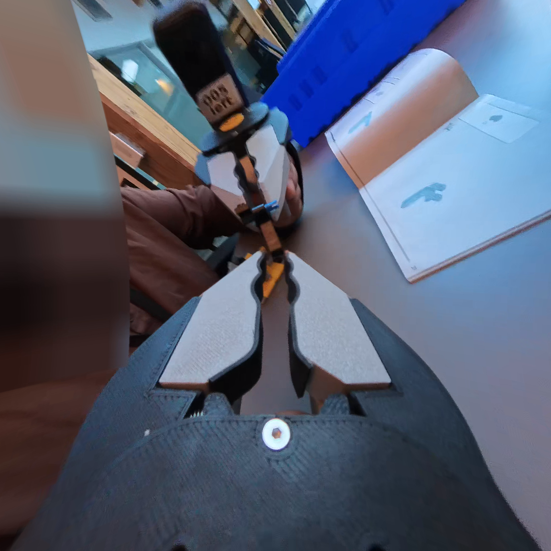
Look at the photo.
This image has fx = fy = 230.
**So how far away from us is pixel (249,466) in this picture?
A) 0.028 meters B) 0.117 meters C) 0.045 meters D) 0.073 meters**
C) 0.045 meters

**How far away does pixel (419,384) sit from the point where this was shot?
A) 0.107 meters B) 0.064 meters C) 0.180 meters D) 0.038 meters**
B) 0.064 meters

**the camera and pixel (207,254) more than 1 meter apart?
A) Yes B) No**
B) No

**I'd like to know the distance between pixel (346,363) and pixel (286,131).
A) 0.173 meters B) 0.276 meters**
A) 0.173 meters

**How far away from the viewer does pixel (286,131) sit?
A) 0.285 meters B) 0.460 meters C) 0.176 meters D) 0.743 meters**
C) 0.176 meters

